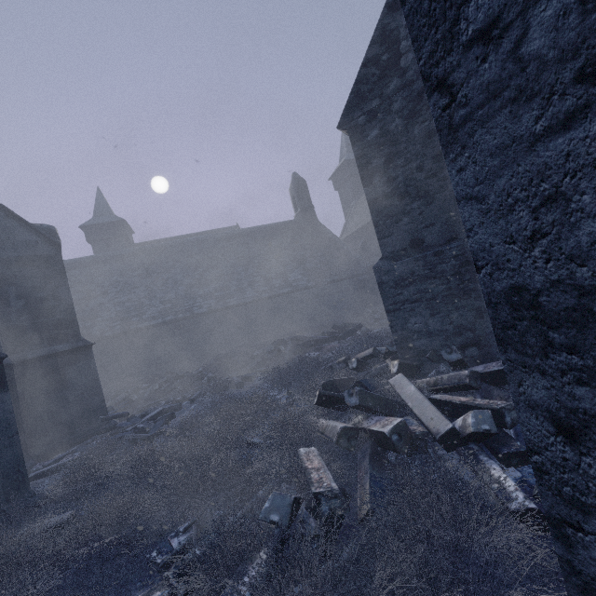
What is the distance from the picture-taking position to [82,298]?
17.9m

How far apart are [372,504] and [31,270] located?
8423mm

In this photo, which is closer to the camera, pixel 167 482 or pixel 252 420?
pixel 167 482

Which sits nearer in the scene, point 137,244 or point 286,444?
point 286,444

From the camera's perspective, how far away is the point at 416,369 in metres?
4.91

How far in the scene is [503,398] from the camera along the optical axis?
11.4ft

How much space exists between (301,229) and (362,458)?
2266 cm

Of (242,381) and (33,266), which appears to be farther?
(242,381)

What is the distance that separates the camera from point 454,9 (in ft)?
3.73

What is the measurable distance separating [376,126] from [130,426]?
8.03 metres

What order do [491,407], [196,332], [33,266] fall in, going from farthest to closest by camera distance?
[196,332], [33,266], [491,407]

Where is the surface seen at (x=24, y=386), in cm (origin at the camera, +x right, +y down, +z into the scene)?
(-581, 187, 634)

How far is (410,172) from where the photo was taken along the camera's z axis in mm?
4633

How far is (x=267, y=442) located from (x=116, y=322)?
15559 mm

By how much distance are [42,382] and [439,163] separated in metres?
8.85

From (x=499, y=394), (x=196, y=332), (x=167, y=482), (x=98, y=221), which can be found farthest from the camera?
(x=98, y=221)

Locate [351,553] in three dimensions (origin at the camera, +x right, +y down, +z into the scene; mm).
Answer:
(340, 1622, 1891)

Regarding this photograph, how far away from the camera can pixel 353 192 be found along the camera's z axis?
32.2 metres

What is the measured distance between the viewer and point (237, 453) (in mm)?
3822

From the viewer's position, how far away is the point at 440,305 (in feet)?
15.2

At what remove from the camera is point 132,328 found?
15.9m

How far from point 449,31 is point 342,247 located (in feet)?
67.9

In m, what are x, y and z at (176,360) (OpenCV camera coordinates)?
(-6.70, 3.47, 16.44)
